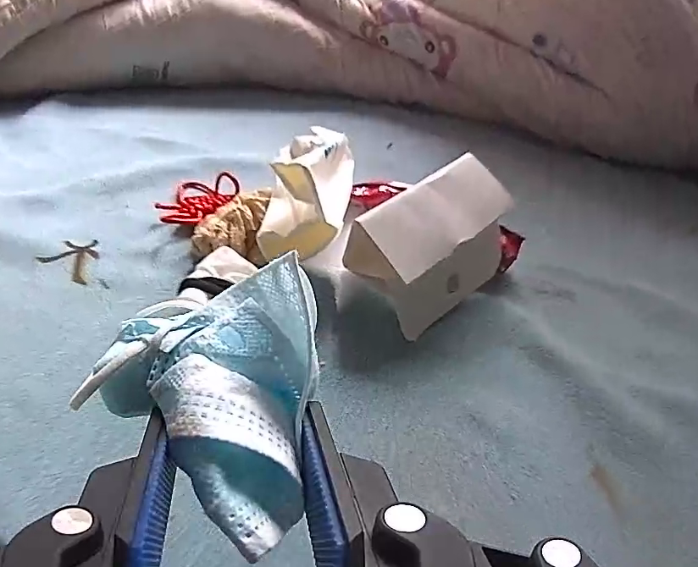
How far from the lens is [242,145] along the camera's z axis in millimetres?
422

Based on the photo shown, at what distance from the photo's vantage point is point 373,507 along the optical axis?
3.19 inches

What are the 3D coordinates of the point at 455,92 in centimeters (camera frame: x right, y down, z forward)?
(12.1, -20.1, 52.6)

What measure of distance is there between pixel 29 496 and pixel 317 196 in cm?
18.2

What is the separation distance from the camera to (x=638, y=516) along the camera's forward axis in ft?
0.563

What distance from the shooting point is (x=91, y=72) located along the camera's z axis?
51.5 cm

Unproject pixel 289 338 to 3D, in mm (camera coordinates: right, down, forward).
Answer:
(-13, 12, 111)

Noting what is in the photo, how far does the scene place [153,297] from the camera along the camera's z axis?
246 mm

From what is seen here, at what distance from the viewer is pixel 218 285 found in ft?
0.717

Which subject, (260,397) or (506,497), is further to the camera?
(506,497)

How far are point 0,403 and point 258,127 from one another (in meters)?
0.352

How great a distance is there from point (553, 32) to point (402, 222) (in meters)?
0.353

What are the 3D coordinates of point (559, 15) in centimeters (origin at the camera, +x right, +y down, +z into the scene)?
(22.0, -25.6, 43.4)

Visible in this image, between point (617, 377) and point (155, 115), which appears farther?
point (155, 115)

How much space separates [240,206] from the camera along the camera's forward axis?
0.895ft

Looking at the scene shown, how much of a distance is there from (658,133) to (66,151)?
0.569 metres

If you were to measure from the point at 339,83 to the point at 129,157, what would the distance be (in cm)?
25.8

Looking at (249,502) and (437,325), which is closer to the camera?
(249,502)

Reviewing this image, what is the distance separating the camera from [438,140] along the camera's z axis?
477mm

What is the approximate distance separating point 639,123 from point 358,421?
442mm

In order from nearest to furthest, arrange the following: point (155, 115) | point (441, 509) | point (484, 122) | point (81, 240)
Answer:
1. point (441, 509)
2. point (81, 240)
3. point (155, 115)
4. point (484, 122)

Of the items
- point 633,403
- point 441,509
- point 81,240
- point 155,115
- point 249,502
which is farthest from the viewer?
point 155,115

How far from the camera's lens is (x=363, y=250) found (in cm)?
23.4
